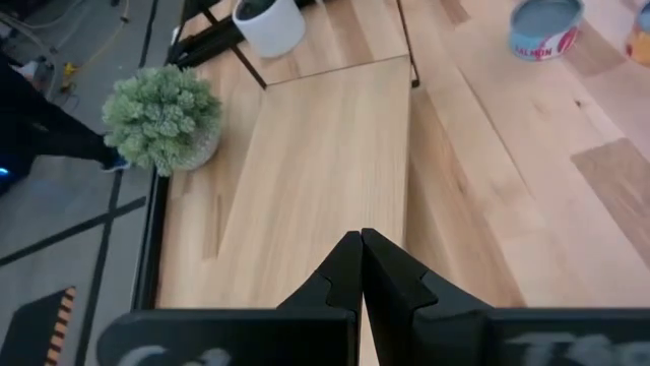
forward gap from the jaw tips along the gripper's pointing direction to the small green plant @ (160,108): 0.312 m.
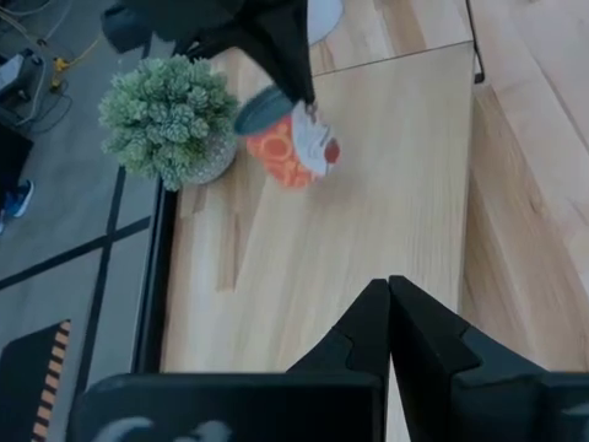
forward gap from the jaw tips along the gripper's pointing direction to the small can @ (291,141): 0.184 m.
